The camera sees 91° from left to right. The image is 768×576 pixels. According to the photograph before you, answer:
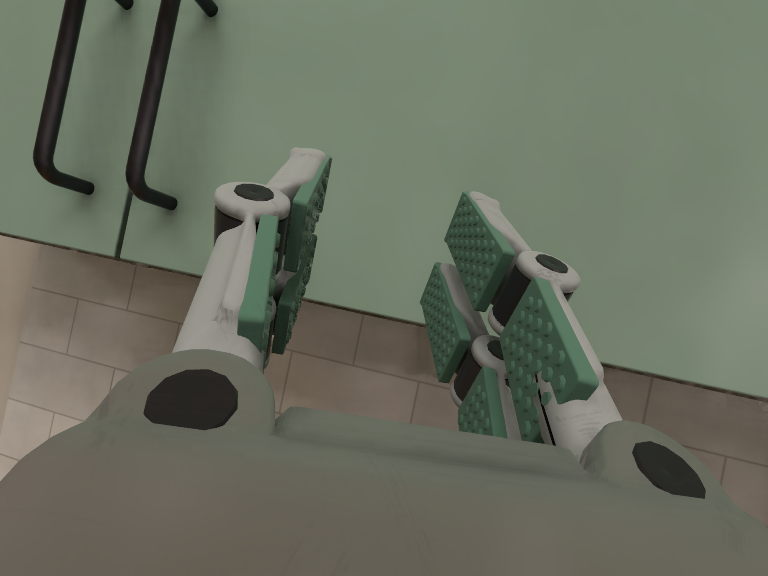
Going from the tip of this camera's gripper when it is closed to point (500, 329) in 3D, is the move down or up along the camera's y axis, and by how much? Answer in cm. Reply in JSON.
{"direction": "down", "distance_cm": 2.1}

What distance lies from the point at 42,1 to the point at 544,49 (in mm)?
375

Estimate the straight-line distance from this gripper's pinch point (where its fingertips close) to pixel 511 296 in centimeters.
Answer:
4.8

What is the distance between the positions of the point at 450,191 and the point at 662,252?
0.125 metres

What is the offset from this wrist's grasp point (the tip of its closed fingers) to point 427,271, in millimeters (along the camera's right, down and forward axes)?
(28, 0, 105)

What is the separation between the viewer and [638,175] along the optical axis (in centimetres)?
21.6

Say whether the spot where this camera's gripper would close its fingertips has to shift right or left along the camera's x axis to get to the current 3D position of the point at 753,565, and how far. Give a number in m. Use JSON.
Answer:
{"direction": "right", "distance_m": 0.037}

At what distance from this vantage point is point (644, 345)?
212mm

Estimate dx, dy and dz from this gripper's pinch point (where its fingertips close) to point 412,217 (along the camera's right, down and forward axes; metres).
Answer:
(0.019, -0.034, 0.108)

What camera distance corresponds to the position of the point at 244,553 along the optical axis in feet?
0.088

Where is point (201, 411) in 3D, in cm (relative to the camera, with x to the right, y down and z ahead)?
(-1.8, 1.2, 3.6)

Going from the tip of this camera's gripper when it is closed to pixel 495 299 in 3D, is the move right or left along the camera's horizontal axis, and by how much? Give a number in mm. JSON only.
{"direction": "right", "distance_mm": 33}

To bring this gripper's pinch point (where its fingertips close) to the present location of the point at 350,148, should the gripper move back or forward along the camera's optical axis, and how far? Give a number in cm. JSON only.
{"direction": "forward", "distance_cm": 11.7}

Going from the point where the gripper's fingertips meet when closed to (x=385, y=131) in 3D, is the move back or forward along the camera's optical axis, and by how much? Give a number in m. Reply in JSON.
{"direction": "forward", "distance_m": 0.113}

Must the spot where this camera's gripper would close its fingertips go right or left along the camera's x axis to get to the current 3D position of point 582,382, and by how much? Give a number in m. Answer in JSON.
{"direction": "right", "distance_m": 0.032}

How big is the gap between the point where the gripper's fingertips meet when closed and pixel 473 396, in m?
0.054

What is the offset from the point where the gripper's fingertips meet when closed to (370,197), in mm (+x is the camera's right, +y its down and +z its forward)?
(-8, -48, 113)

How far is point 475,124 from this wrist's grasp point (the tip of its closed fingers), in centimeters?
15.0

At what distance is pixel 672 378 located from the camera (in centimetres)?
21.0
